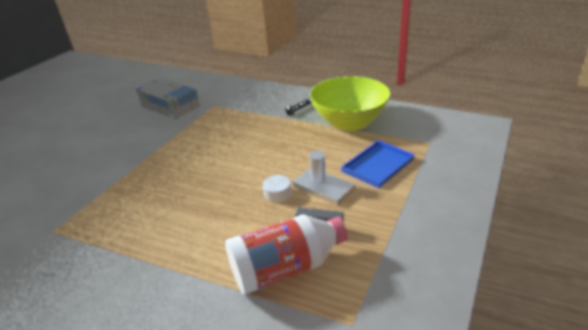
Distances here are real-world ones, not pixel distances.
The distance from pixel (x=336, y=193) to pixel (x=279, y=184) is 8.0 cm.
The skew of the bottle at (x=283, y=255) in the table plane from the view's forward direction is 70°.
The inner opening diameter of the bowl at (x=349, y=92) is 13.2 cm.
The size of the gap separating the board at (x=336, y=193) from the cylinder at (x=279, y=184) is 0.7 cm.
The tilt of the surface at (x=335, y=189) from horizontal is 1°.
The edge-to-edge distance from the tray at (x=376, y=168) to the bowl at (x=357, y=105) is 4.1 cm.
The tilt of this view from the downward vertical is 56°.
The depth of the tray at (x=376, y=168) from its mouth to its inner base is 0.9 cm.
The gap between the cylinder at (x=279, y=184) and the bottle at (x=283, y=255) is 8.9 cm.
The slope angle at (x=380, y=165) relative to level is 1°.
